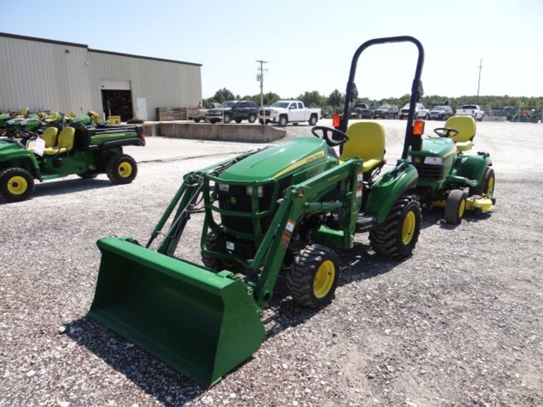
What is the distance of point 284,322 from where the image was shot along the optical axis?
3412 millimetres

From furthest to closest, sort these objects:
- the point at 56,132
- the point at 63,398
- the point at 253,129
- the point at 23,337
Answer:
the point at 253,129, the point at 56,132, the point at 23,337, the point at 63,398

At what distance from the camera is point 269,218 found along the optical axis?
3.59m

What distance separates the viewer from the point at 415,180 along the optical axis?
16.8 feet

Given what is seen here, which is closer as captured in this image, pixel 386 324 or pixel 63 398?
pixel 63 398

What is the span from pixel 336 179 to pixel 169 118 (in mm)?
31926

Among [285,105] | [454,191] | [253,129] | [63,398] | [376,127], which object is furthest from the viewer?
[285,105]

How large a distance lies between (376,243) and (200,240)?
2.20 metres

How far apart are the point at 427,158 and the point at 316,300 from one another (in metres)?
3.88

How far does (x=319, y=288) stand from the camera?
363 cm

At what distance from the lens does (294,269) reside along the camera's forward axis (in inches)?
134

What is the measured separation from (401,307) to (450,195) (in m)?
3.36

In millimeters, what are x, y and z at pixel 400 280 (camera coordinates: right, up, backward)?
(1299, -778, -4293)

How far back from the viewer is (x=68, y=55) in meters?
26.6

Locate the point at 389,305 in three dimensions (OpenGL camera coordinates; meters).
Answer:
(1.04, -0.90, -3.76)

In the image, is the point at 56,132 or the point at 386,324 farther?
the point at 56,132

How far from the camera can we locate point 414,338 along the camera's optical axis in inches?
127

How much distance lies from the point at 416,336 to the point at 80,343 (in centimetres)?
250

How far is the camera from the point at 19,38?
24.1 metres

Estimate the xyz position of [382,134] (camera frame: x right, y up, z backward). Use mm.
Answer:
(1282, 795, -4926)

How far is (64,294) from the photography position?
3930 mm

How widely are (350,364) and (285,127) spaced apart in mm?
21707
